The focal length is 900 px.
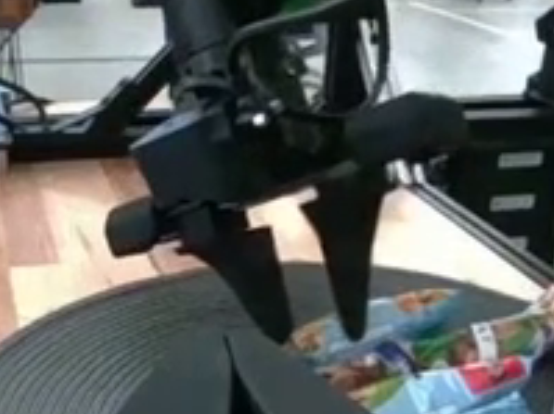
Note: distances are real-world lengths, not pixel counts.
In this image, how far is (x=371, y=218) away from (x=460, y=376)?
0.276ft

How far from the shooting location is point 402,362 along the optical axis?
0.444 metres

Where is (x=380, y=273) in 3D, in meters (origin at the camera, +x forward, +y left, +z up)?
(0.585, -0.063, -0.042)

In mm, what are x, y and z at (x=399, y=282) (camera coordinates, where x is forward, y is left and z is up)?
(576, -74, -47)

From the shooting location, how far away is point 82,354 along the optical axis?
1.519 feet

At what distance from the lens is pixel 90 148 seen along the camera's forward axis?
2.563 ft

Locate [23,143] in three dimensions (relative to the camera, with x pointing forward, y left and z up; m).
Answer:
(0.753, 0.218, 0.055)

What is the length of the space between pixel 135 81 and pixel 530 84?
44.0cm

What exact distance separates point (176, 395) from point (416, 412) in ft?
1.097

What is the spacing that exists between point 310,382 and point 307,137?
0.314 meters

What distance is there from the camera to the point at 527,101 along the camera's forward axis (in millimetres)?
971

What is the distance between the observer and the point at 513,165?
3.088 feet

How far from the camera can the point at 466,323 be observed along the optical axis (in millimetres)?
519

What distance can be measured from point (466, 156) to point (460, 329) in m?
0.434

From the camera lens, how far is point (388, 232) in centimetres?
65.9

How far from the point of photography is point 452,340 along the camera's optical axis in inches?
18.36

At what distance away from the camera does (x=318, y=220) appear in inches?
17.45
